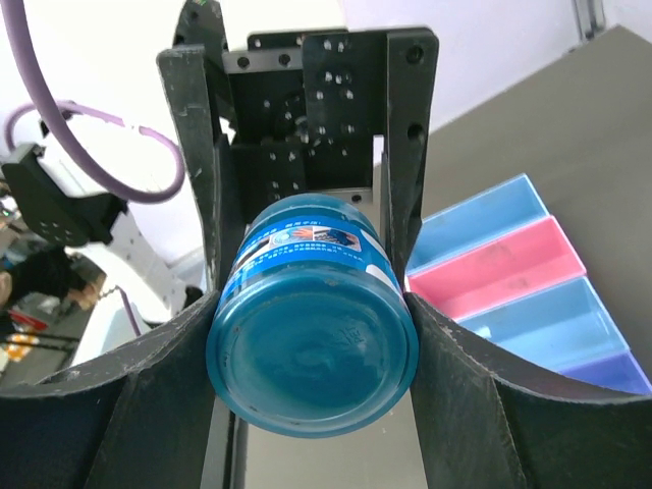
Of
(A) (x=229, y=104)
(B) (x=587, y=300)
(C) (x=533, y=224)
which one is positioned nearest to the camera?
(A) (x=229, y=104)

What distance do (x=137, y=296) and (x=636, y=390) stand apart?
1.820 ft

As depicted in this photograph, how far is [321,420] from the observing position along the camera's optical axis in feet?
0.42

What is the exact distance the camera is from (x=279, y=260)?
116 millimetres

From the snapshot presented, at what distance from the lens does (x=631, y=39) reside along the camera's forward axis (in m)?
0.56

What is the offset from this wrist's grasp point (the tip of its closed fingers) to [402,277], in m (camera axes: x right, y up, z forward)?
(0.037, 0.007, 0.025)

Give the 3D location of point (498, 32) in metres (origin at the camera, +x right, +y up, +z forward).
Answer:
(0.285, 0.356, 0.652)

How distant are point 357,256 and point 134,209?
88.4 centimetres

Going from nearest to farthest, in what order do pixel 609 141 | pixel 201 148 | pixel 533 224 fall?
pixel 201 148, pixel 533 224, pixel 609 141

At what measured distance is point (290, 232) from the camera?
0.13 m

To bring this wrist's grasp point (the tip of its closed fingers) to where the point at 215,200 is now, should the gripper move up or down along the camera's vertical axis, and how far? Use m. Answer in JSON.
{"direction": "up", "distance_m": 0.041}

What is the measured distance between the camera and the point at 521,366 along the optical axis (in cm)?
8.2

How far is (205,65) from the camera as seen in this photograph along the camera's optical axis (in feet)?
0.57

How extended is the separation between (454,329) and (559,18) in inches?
29.61

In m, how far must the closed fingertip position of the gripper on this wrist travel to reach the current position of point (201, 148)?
0.09

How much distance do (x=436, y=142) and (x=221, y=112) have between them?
555 mm

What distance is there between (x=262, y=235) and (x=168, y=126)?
27.04 inches

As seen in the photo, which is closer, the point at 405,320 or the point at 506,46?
the point at 405,320

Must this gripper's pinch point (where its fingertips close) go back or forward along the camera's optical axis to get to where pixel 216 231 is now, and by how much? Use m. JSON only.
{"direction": "forward", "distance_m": 0.027}

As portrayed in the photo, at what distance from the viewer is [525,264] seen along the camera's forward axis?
0.45 m

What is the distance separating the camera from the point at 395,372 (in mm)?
119

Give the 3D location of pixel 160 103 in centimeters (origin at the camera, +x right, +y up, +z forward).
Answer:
(-29.2, 25.5, 70.0)

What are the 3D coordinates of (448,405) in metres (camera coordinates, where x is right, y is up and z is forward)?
(0.029, -0.037, 0.094)

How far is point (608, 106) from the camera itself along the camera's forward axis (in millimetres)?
519

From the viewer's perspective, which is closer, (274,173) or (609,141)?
(274,173)

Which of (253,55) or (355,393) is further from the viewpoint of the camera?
(253,55)

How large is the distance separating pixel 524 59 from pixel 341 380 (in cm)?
75.6
